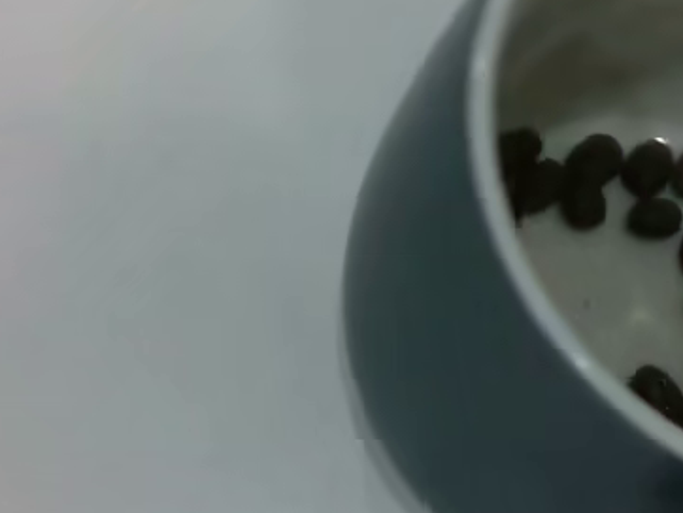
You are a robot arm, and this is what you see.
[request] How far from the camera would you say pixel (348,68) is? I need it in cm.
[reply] 21.0
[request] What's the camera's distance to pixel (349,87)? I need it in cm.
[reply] 20.9
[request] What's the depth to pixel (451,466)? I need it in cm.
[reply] 15.8
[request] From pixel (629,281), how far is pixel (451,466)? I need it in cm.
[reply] 6.4
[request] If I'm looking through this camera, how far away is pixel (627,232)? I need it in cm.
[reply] 20.7
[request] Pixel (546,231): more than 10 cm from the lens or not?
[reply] yes
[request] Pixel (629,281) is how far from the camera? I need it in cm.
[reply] 20.4
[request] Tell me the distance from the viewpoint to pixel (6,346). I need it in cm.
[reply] 19.1
